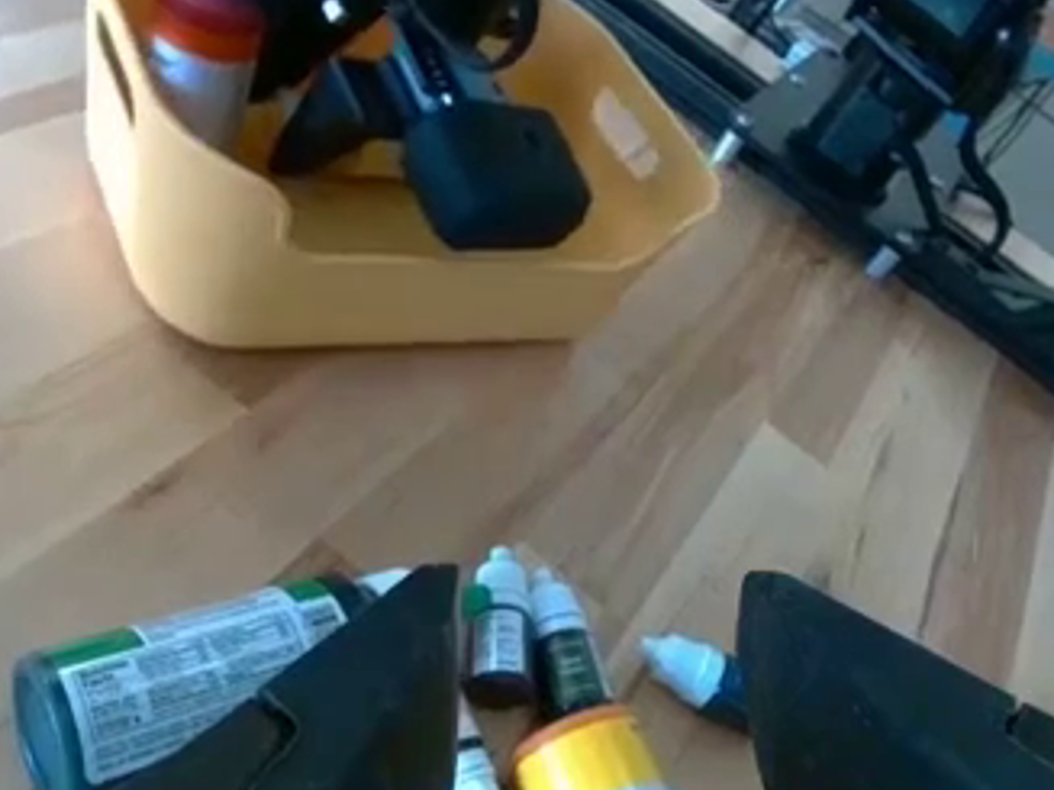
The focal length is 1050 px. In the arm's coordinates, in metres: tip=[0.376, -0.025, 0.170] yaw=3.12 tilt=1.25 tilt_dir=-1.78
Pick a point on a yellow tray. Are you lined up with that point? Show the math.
Yellow tray: at (304, 259)
Going straight down, the gripper lands: below the picture
Offset right in the picture ≈ -0.030 m
Offset up in the picture ≈ 0.197 m
Picture right, in the arm's axes = (cos(yaw), sin(yaw)) = (cos(3.12), sin(3.12)) = (-1.000, 0.022)
Picture up, in the arm's axes = (-sin(yaw), cos(yaw)) = (-0.022, -1.000)
Move = offset right × picture right + offset up × picture up = -0.030 × (-1.000, 0.022) + 0.197 × (-0.022, -1.000) = (0.026, -0.198) m
New position = tip + move = (0.376, -0.025) + (0.026, -0.198) = (0.402, -0.223) m
Distance to move = √(0.026² + (-0.198)²) = 0.200 m
Lined up (within 0.02 m)? 0.200 ≥ 0.02, so no
